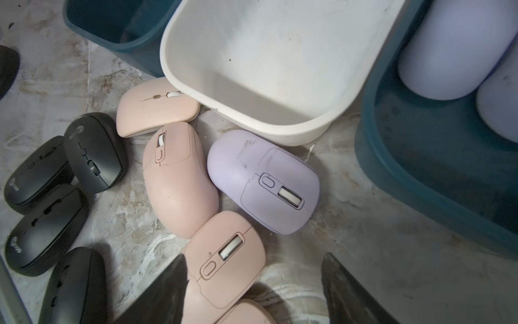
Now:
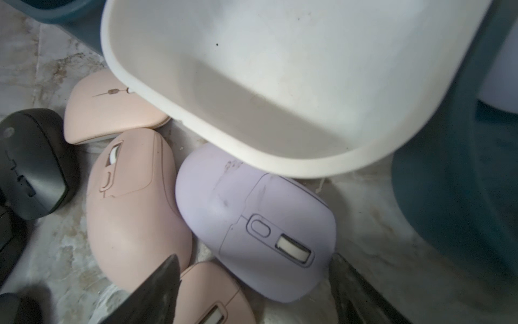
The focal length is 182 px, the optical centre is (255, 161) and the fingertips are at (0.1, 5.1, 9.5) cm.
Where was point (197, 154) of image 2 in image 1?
[222, 138]
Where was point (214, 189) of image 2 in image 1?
[237, 157]
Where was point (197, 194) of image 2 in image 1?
[223, 160]
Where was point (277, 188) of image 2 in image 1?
[279, 157]
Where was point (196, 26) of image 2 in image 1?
[214, 47]
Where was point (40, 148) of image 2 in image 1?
[103, 140]
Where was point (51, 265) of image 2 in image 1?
[109, 228]
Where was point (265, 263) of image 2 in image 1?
[271, 207]
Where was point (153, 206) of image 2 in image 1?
[192, 171]
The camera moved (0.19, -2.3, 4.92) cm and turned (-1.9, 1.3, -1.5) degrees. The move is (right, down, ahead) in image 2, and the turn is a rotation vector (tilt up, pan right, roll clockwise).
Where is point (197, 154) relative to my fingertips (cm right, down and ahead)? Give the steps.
In image 1: (222, 138)
Lens distortion: small
Corrected for the turn = (222, 138) rotated by (1.9, -1.3, 1.5) degrees = (218, 131)
Parallax in y = 131 - 154 = -23 px
Pixels from centre = 131 - 161 = -30 px
Depth = (focal length * move down - pixels from centre * move ahead) / parallax = (182 * (-2.3) - (-30) * 4.92) / (-23) = (-418.6 - (-147.6)) / (-23) = -271 / (-23) = 11.8 cm
Right of the camera = (x - centre x) * depth / focal length = (197 - 255) * 11.8 / 182 = -3.8 cm
Down from the camera = (y - centre y) * depth / focal length = (154 - 161) * 11.8 / 182 = -0.5 cm
Offset = (right, down, depth) - fingertips = (-3.8, -0.5, 11.8) - (0.1, 5.1, 9.5) = (-3.9, -5.6, 2.3) cm
Between the fingers? no
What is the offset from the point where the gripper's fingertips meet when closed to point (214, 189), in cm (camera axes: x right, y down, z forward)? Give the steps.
In image 1: (237, 157)
Lens distortion: small
Corrected for the turn = (237, 157) rotated by (1.9, -1.3, 1.5) degrees = (233, 150)
Parallax in y = 150 - 189 = -39 px
Pixels from centre = 150 - 161 = -11 px
Depth = (focal length * move down - pixels from centre * move ahead) / parallax = (182 * (-2.3) - (-11) * 4.92) / (-39) = (-418.6 - (-54.12)) / (-39) = -364.48 / (-39) = 9.3 cm
Right of the camera = (x - centre x) * depth / focal length = (214 - 255) * 9.3 / 182 = -2.1 cm
Down from the camera = (y - centre y) * depth / focal length = (189 - 161) * 9.3 / 182 = 1.4 cm
Offset = (right, down, depth) - fingertips = (-2.1, 1.4, 9.3) - (0.1, 5.1, 9.5) = (-2.2, -3.7, -0.2) cm
Between the fingers? no
